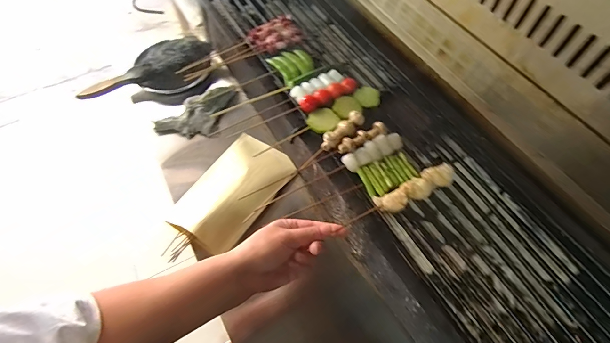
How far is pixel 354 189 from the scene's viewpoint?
0.471 metres

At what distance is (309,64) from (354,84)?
0.334 ft

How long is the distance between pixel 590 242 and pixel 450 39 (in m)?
0.352

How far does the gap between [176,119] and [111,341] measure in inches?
18.07

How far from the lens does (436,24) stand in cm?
55.7

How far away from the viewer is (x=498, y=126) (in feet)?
1.723

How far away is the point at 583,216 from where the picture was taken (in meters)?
0.441

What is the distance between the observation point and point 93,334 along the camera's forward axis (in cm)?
32.6

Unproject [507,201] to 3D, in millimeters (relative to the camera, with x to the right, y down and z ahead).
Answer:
(292, 43, 487)

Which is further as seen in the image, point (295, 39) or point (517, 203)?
point (295, 39)

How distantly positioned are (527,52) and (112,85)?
0.762m

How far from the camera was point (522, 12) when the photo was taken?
427 millimetres

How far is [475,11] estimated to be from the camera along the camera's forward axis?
0.477 m

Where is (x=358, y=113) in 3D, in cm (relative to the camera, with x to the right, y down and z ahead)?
(8.1, -8.7, 51.0)

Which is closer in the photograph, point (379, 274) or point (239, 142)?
point (379, 274)

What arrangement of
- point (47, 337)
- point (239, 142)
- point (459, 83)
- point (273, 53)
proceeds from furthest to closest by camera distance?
point (239, 142) > point (273, 53) > point (459, 83) > point (47, 337)

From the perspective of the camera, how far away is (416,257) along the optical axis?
436 millimetres

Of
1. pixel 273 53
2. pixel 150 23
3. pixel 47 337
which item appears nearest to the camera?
pixel 47 337

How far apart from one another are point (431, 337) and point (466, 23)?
1.457 feet

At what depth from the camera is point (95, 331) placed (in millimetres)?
328

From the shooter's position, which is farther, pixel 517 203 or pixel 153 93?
pixel 153 93

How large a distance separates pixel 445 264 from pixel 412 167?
5.48 inches

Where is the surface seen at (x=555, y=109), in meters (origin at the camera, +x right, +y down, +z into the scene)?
(0.335, -0.083, 0.450)
